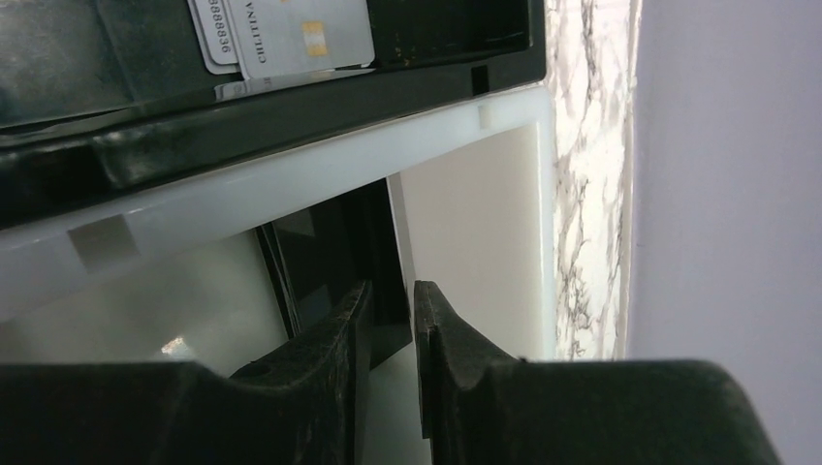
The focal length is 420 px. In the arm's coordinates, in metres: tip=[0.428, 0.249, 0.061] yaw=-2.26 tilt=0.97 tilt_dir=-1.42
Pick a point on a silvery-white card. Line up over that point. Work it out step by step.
Silvery-white card: pixel (298, 36)
Spot straight below the gripper: (338, 267)
Error right in the picture ≈ -0.013 m
Error up in the picture ≈ 0.086 m
Picture right, in the arm's axes = (cos(yaw), sin(yaw)) = (cos(-2.26), sin(-2.26)) = (-0.636, -0.772)
Picture up, in the arm's axes = (-sin(yaw), cos(yaw)) = (0.772, -0.636)
Move = error right × picture right + error up × picture up = -0.013 × (-0.636, -0.772) + 0.086 × (0.772, -0.636) = (0.075, -0.045) m
Target = tip + move = (0.428, 0.249) + (0.075, -0.045) = (0.503, 0.204) m
Distance to move = √(0.075² + (-0.045)²) = 0.087 m
Lined up to begin with (within 0.02 m)? 0.087 ≥ 0.02, so no
